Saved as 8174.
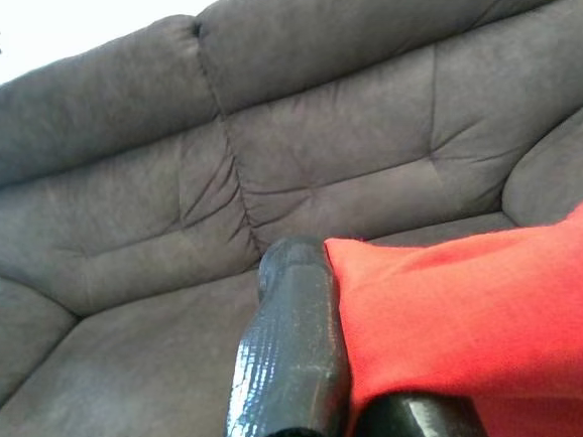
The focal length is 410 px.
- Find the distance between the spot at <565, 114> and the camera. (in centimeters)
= 69.3
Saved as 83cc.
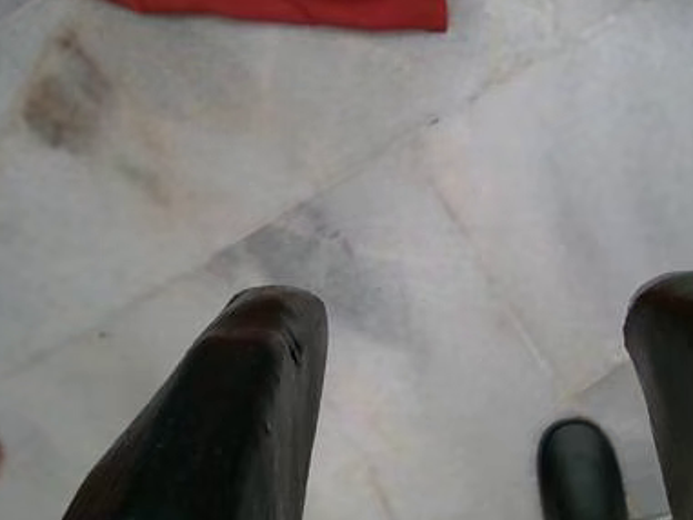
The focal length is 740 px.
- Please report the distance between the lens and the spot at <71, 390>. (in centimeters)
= 73.1
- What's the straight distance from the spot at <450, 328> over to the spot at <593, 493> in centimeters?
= 18.2
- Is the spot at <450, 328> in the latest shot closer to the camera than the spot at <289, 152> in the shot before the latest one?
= Yes.
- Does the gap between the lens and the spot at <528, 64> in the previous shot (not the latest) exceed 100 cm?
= No.
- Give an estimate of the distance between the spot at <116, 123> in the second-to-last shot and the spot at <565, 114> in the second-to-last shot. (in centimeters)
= 83.7
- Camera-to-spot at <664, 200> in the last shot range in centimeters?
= 60.6
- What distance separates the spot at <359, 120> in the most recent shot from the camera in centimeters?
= 67.2
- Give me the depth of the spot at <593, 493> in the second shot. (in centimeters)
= 57.4
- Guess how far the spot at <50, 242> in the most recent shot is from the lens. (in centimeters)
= 74.3
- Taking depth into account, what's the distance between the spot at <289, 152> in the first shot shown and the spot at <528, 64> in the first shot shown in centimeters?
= 43.8
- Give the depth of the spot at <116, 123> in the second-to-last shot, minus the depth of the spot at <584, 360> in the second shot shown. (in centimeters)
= 21.2
